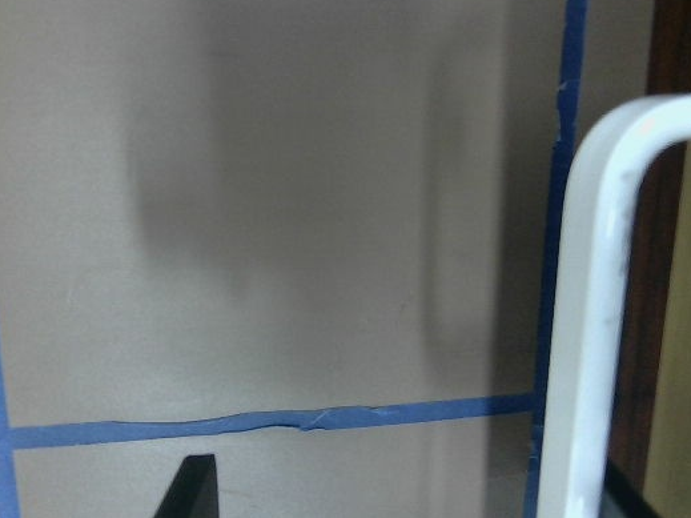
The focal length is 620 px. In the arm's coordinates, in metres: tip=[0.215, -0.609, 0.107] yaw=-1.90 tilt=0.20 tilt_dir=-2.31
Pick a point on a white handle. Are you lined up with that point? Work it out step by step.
White handle: at (615, 156)
Where the gripper would land: (322, 333)
Gap right in the picture ≈ 0.052 m
Gap up in the picture ≈ 0.079 m
Picture right, in the arm's axes = (cos(yaw), sin(yaw)) = (cos(-1.90), sin(-1.90)) = (-0.323, -0.946)
Picture up, in the arm's axes = (-sin(yaw), cos(yaw)) = (0.946, -0.323)
Move = gap right × picture right + gap up × picture up = 0.052 × (-0.323, -0.946) + 0.079 × (0.946, -0.323) = (0.058, -0.075) m
Target = tip + move = (0.215, -0.609) + (0.058, -0.075) = (0.273, -0.684) m
Length of the move = √(0.058² + (-0.075)²) = 0.095 m
Lined up (within 0.02 m)? 0.095 ≥ 0.02, so no
